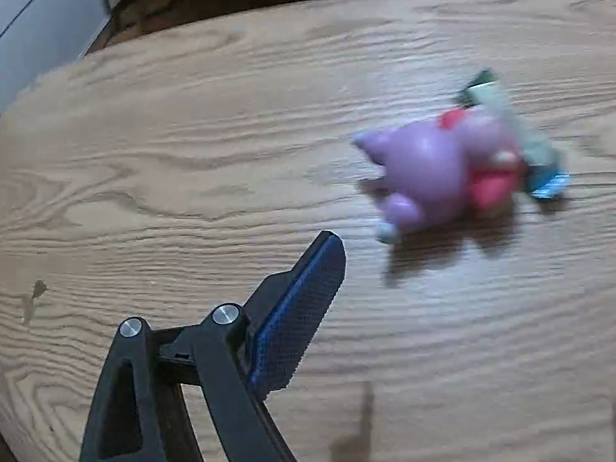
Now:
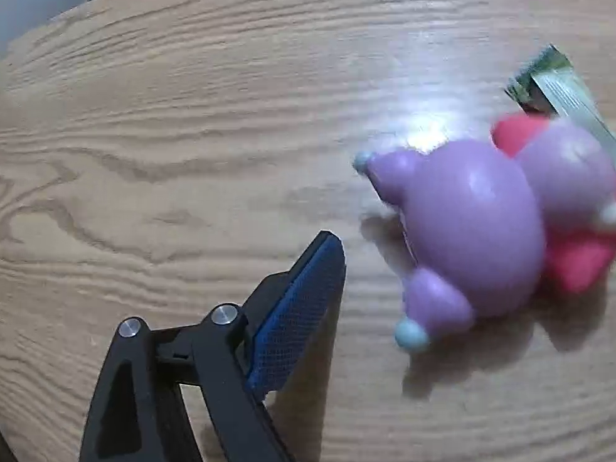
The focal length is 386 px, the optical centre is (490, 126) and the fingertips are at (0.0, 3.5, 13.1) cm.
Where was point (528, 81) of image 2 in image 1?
[468, 93]
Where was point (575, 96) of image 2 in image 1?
[495, 99]
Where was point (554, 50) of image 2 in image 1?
[488, 72]
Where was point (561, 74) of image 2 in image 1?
[492, 85]
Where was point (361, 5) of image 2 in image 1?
[345, 48]
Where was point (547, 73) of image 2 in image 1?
[478, 87]
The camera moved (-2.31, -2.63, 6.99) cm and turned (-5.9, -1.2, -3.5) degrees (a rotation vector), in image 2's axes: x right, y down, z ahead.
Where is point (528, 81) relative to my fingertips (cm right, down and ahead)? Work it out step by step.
In image 1: (468, 93)
Lens distortion: small
Corrected for the turn = (468, 93) rotated by (5.9, 1.2, 3.5) degrees = (479, 51)
Parallax in x = 479 - 528 = -49 px
Pixels from centre = 479 - 490 = -11 px
Depth = (focal length * move right - pixels from centre * move ahead) / parallax = (386 * (-2.31) - (-11) * 6.99) / (-49) = (-891.66 - (-76.89)) / (-49) = -814.77 / (-49) = 16.6 cm
Right of the camera = (x - centre x) * depth / focal length = (528 - 490) * 16.6 / 386 = 1.6 cm
Down from the camera = (y - centre y) * depth / focal length = (81 - 126) * 16.6 / 386 = -1.9 cm
From the fingertips = (right, down, depth) - fingertips = (1.6, -1.9, 16.6) - (0.0, 3.5, 13.1) = (1.6, -5.4, 3.5) cm
Between the fingers? no
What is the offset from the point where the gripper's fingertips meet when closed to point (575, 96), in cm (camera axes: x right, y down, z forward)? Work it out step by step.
In image 1: (495, 99)
Lens distortion: small
Corrected for the turn = (495, 99) rotated by (5.9, 1.2, 3.5) degrees = (506, 59)
Parallax in x = 506 - 575 = -69 px
Pixels from centre = 506 - 490 = 16 px
Depth = (focal length * move right - pixels from centre * move ahead) / parallax = (386 * (-2.31) - 16 * 6.99) / (-69) = (-891.66 - 111.84) / (-69) = -1003.5 / (-69) = 14.5 cm
Right of the camera = (x - centre x) * depth / focal length = (575 - 490) * 14.5 / 386 = 3.2 cm
Down from the camera = (y - centre y) * depth / focal length = (96 - 126) * 14.5 / 386 = -1.1 cm
From the fingertips = (right, down, depth) - fingertips = (3.2, -1.1, 14.5) - (0.0, 3.5, 13.1) = (3.2, -4.6, 1.4) cm
Between the fingers? no
